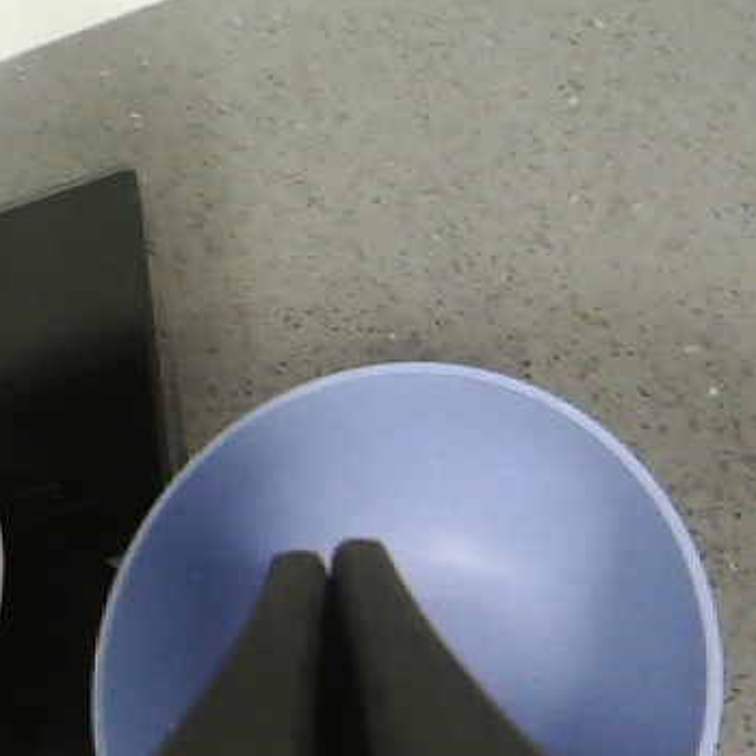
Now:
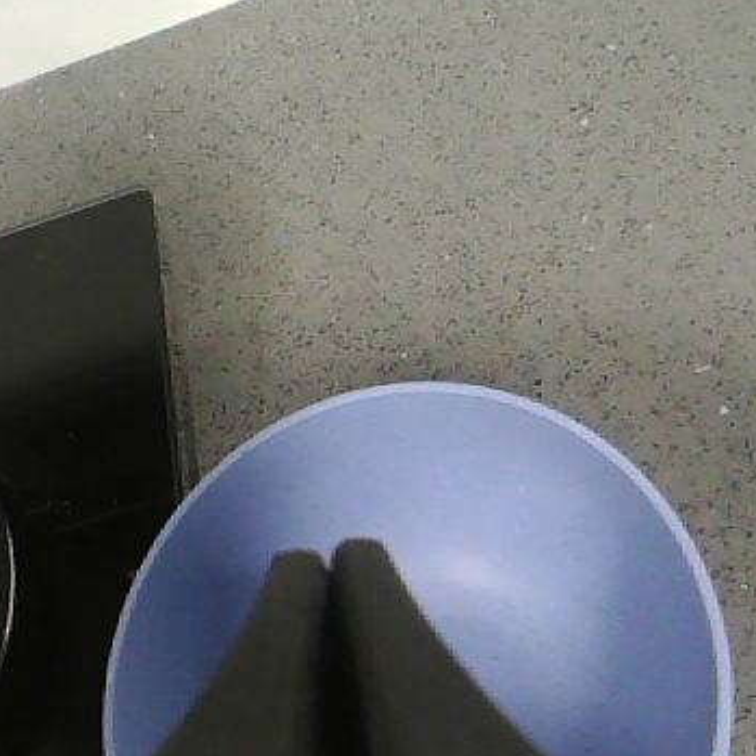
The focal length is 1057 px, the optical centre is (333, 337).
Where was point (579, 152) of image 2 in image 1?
[567, 131]
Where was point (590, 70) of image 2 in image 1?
[578, 47]
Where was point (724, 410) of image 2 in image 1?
[713, 391]
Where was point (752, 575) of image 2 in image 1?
[741, 555]
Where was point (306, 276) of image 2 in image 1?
[293, 256]
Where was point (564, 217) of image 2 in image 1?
[552, 197]
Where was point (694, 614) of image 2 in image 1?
[683, 595]
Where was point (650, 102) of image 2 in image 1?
[639, 80]
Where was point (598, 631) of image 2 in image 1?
[588, 612]
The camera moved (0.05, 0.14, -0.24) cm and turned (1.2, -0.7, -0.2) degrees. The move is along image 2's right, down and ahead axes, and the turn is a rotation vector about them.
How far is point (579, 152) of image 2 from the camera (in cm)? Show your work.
Same point in image 1: (567, 131)
Lens distortion: small
Corrected for the turn = (567, 131) rotated by (-1.2, 0.7, 0.2) degrees = (580, 154)
Disparity in y = 154 - 152 = 2 px, too small to triangulate
Depth: about 41.3 cm
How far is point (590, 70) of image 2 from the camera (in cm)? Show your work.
Same point in image 1: (578, 47)
Lens distortion: small
Corrected for the turn = (578, 47) rotated by (-1.2, 0.7, 0.2) degrees = (591, 71)
Disparity in x = 591 - 590 = 1 px, too small to triangulate
Depth: about 43.4 cm
